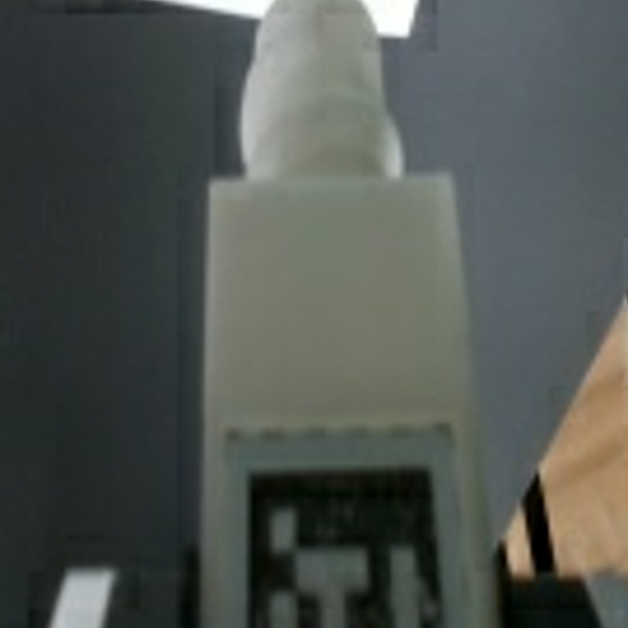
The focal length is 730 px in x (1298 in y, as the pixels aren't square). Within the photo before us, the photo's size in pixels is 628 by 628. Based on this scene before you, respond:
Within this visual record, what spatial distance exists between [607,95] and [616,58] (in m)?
0.011

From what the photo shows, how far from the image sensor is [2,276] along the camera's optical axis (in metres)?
0.309

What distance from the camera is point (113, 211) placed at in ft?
0.970

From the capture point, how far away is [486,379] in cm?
37.4

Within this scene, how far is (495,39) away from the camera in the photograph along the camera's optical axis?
0.889ft

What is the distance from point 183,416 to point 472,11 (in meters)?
0.185

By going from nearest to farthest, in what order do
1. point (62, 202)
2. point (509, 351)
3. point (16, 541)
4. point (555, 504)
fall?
point (62, 202) → point (509, 351) → point (16, 541) → point (555, 504)

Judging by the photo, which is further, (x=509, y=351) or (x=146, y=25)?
(x=509, y=351)

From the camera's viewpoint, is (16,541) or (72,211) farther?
(16,541)

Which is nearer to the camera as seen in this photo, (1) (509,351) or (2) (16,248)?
(2) (16,248)

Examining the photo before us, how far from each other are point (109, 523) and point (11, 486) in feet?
0.175

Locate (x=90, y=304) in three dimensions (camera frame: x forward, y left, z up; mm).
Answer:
(322, 98, 2)

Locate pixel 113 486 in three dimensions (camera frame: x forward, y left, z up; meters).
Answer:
(0.393, 0.107, -0.051)

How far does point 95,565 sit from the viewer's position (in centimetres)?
43.1

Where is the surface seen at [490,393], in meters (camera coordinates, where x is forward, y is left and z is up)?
(0.381, -0.090, -0.023)

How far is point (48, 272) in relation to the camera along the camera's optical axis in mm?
309

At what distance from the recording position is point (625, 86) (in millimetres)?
288

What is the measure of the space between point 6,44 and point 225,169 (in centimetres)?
8.4

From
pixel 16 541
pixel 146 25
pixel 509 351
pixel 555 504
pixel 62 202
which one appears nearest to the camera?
pixel 146 25

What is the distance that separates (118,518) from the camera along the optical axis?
408 millimetres

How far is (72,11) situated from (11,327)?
111 millimetres

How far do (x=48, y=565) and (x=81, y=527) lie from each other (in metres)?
0.032

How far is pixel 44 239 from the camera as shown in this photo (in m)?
0.301
